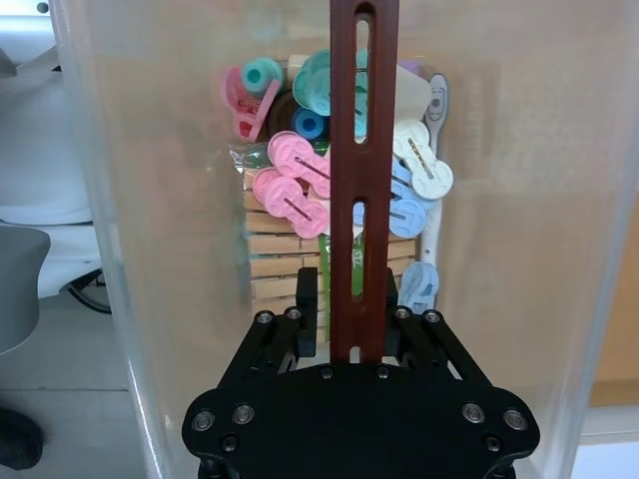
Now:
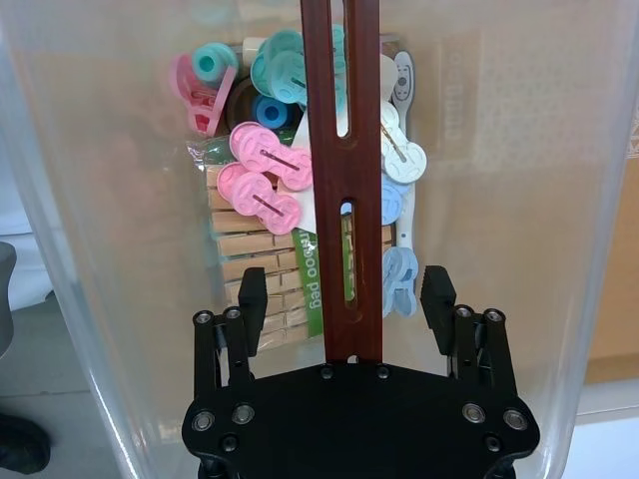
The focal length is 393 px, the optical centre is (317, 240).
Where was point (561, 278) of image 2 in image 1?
[570, 299]
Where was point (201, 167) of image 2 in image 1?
[240, 169]
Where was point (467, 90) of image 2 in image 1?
[492, 115]
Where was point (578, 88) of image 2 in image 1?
[594, 120]
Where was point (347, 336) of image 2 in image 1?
moved
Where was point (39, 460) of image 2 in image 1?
[31, 456]
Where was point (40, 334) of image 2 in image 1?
[46, 329]
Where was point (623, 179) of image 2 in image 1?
[633, 207]
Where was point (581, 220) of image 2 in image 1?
[592, 243]
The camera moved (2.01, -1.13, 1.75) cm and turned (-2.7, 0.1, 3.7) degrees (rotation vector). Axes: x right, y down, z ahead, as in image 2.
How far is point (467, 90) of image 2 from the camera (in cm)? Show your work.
In image 1: (492, 115)
Lens distortion: small
Without the rotation = (492, 115) rotated by (2.7, -0.1, -3.7) degrees = (485, 83)
Shift in x = 485 - 467 = 18 px
Pixels from centre = 485 - 317 = 168 px
Depth = (focal length × move right - pixels from centre × move ahead) / shift = (393 × 2.01 - 168 × 1.75) / 18 = (789.93 - 294) / 18 = 495.93 / 18 = 27.6 cm
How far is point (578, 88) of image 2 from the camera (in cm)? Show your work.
In image 1: (594, 120)
Lens distortion: small
Without the rotation = (594, 120) rotated by (2.7, -0.1, -3.7) degrees = (589, 82)
Shift in x = 589 - 578 = 11 px
Pixels from centre = 589 - 317 = 272 px
Depth = (focal length × move right - pixels from centre × move ahead) / shift = (393 × 2.01 - 272 × 1.75) / 11 = (789.93 - 476) / 11 = 313.93 / 11 = 28.5 cm
